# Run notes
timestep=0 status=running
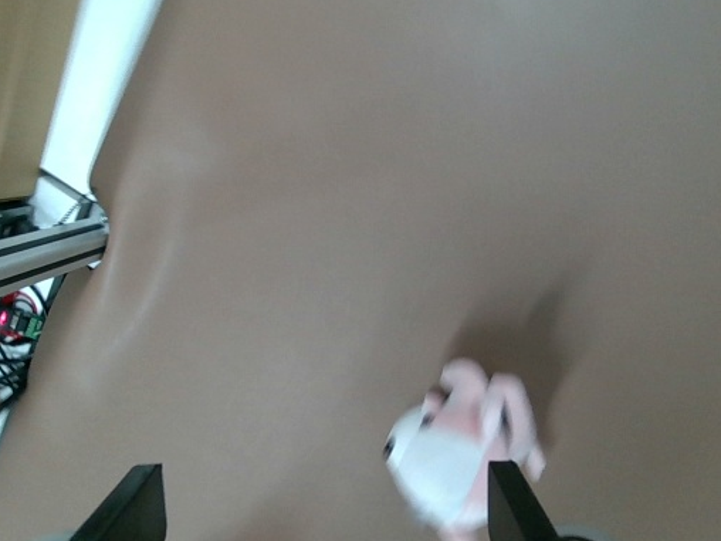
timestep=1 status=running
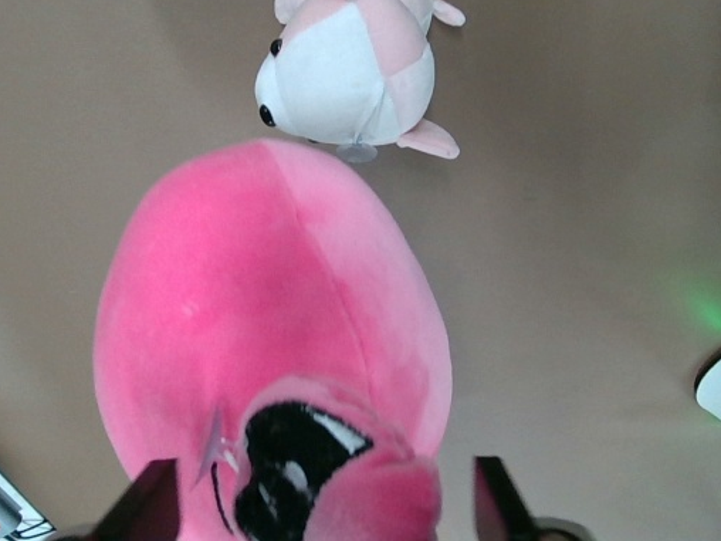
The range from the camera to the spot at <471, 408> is 29.4 inches.
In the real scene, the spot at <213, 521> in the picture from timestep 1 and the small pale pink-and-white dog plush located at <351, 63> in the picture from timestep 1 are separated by 9.9 inches, point to point.
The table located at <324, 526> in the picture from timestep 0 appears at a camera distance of 27.8 inches.
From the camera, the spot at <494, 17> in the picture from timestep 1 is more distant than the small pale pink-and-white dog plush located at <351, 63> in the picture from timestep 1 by 6.0 inches.
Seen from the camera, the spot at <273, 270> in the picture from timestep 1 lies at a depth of 6.5 inches.
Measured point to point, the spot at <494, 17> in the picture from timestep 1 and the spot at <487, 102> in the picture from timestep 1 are 2.9 inches apart.
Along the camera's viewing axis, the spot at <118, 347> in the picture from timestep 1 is 6.5 inches out.
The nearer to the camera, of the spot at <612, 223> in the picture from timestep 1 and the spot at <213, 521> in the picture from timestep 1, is the spot at <213, 521> in the picture from timestep 1.
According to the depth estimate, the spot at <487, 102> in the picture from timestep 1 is 20.1 inches from the camera.
